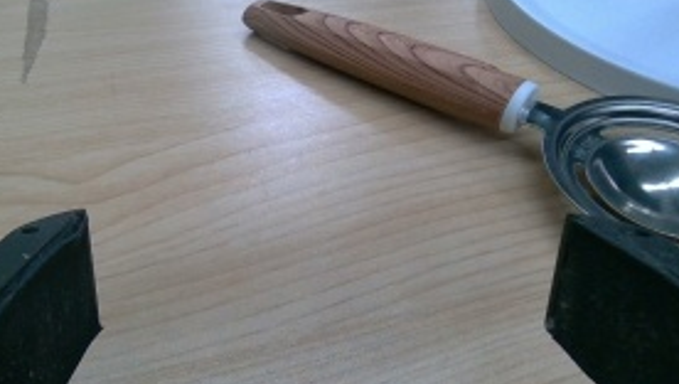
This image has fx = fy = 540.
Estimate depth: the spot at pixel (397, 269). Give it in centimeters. Looks like 14.9cm.
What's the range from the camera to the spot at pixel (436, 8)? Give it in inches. 10.3in, roughly.
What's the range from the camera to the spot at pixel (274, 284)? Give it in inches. Roughly 5.6in from the viewpoint.
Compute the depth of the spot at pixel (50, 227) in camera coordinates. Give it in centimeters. Around 8.2cm.
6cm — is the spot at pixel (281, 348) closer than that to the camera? no
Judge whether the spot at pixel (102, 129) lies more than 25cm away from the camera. no
